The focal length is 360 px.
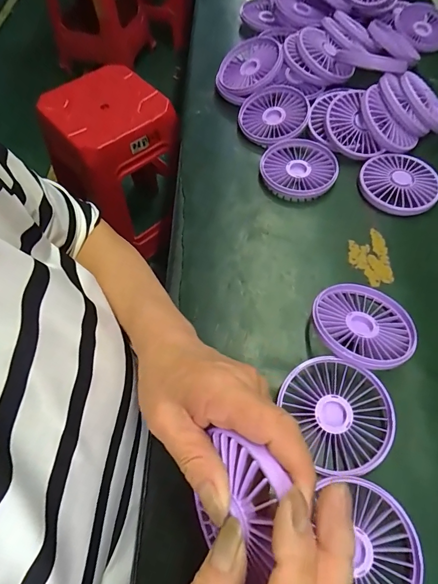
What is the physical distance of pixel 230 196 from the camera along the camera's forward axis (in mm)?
422

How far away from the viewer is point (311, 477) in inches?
6.41

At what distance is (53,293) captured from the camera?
8.79 inches

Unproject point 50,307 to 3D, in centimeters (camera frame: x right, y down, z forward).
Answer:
(-10.2, 0.9, 21.9)

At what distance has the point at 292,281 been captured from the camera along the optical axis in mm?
370

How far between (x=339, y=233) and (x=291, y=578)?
1.061 ft

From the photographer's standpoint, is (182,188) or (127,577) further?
(182,188)

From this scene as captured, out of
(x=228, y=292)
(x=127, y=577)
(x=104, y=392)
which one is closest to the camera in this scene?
(x=104, y=392)

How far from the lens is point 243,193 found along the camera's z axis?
42.5 cm

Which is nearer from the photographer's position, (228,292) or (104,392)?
(104,392)

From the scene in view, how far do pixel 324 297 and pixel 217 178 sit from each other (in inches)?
7.87

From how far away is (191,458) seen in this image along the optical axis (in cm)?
18.3

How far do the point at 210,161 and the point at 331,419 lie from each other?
325 millimetres

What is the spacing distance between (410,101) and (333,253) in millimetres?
215

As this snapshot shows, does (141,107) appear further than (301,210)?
Yes

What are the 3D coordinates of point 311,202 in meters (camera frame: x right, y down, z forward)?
(0.106, -0.102, 0.415)

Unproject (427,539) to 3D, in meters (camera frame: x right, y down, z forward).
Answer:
(0.154, 0.182, 0.267)

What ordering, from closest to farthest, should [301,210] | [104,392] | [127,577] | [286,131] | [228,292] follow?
[104,392], [127,577], [228,292], [301,210], [286,131]

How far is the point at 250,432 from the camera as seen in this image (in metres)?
0.17

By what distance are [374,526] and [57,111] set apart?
0.95 m

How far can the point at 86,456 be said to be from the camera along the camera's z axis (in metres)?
0.22

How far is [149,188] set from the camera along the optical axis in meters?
1.28

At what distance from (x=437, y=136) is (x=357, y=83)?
4.76 inches
